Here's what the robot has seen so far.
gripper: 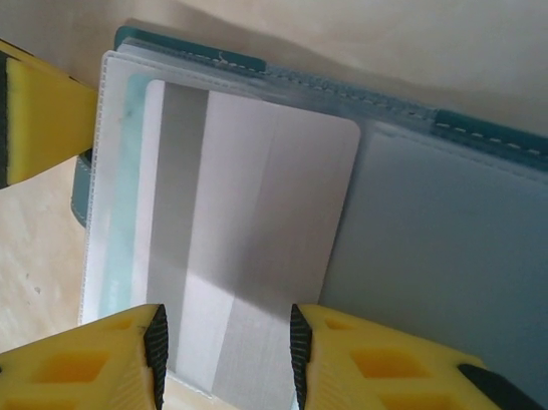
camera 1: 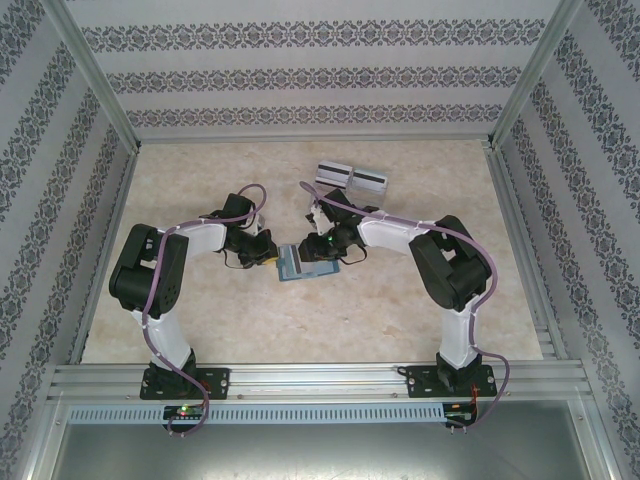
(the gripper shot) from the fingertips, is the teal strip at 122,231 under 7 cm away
Yes.
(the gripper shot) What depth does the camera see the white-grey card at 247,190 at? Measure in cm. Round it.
10
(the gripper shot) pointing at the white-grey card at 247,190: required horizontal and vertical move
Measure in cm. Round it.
right: 0, up: 3
